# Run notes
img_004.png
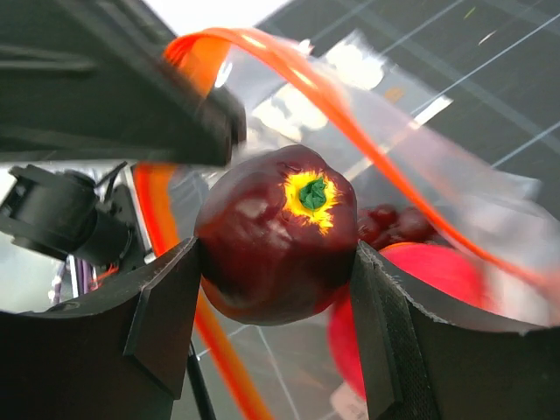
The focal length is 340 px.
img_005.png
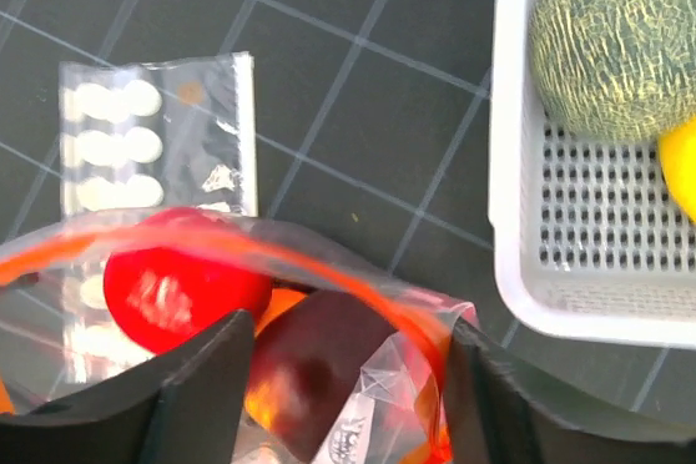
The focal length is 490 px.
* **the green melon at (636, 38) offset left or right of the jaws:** Right by 0.148 meters
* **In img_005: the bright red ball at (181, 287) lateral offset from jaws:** Left by 0.067 meters
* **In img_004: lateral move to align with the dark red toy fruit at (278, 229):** Right by 0.002 meters
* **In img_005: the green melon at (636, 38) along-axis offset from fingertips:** 0.166 meters
